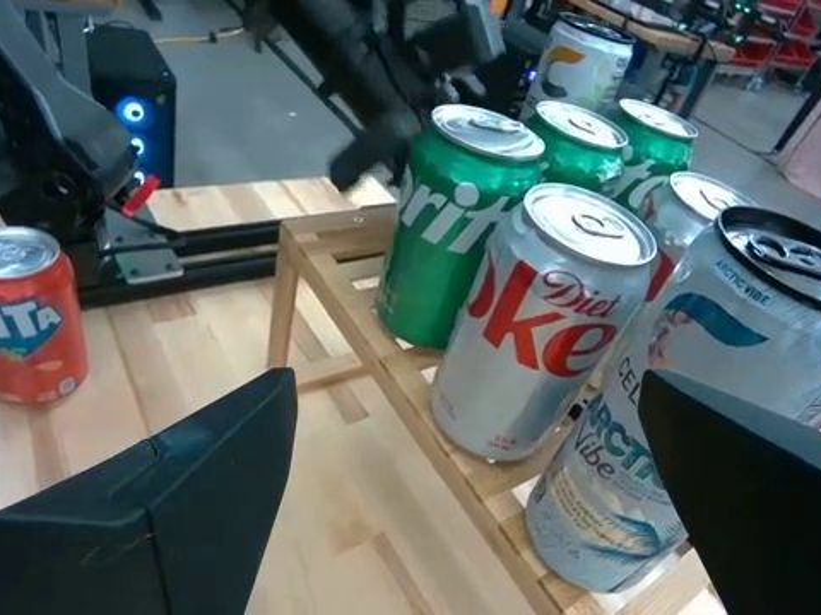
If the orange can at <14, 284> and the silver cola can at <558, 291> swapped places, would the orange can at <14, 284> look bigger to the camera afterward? yes
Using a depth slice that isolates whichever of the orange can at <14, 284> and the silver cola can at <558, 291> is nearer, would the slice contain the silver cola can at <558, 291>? yes
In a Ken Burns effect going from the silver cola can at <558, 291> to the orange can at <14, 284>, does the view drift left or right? left
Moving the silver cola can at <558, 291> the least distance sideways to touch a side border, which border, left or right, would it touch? right
